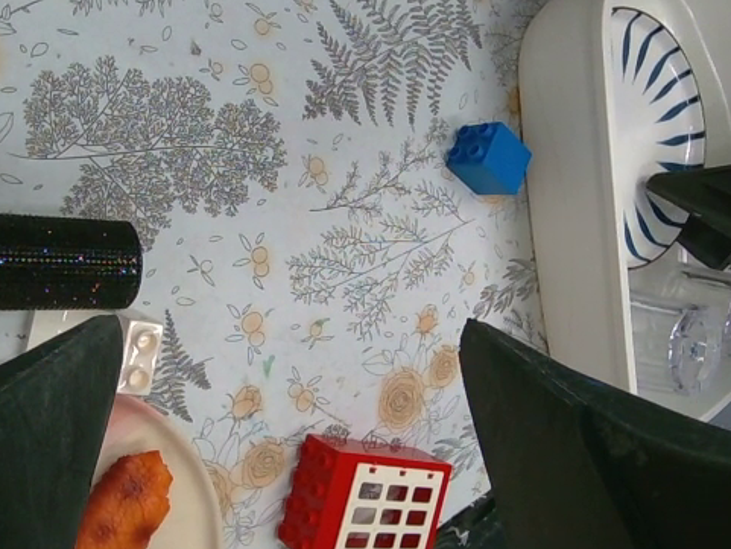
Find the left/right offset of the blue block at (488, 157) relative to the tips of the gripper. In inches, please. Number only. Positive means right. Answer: 4.7
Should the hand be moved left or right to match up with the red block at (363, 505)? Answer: right
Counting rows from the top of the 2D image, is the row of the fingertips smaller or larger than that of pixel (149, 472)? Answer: Smaller.
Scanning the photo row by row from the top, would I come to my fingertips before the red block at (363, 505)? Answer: Yes.
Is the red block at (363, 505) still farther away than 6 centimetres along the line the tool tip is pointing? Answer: No.
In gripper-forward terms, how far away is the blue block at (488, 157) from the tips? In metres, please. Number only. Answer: 0.205
